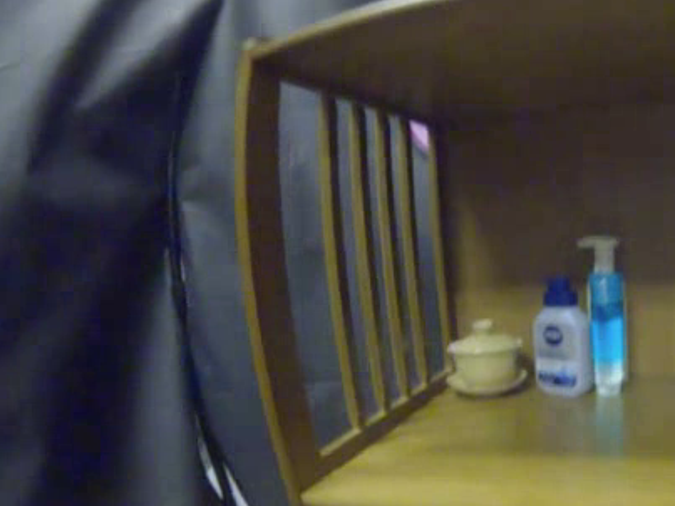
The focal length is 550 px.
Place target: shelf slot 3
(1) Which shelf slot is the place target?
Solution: Slot 3
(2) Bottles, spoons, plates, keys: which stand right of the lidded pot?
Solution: Bottles
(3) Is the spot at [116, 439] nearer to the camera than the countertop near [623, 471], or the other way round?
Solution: the countertop near [623, 471]
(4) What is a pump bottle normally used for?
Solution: It dispenses liquid, such as soap or lotion, when the top is pressed.
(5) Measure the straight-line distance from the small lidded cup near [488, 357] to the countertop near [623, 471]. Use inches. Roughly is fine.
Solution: around 10 inches
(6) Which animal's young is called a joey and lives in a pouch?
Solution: A kangaroo
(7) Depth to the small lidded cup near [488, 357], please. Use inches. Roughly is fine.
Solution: around 21 inches
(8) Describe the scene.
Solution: A wooden shelf with a slatted side holds a few small items near its back. Dark, wrinkled sheeting hangs on the left. The picture is a bit blurry.
